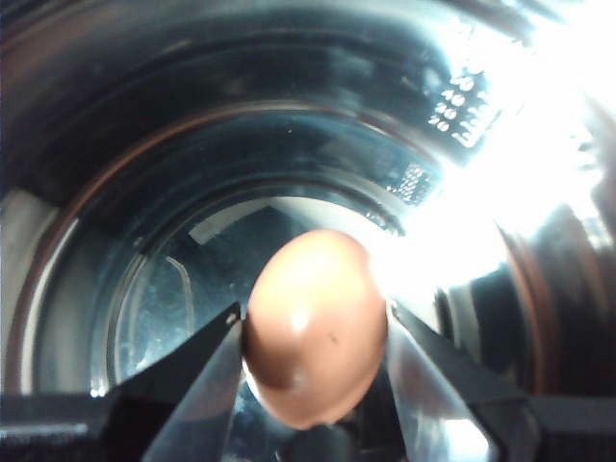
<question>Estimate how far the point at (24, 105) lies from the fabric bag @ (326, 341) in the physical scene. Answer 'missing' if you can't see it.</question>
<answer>missing</answer>
